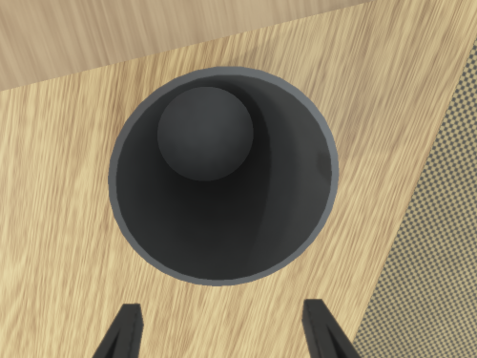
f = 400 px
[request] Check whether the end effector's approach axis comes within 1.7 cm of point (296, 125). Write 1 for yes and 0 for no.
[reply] 0
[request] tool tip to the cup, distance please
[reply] Approx. 14.5 cm.
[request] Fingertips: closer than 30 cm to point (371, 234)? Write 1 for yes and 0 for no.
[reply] 1
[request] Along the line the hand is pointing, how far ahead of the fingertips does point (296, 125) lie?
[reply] Approx. 8.8 cm.
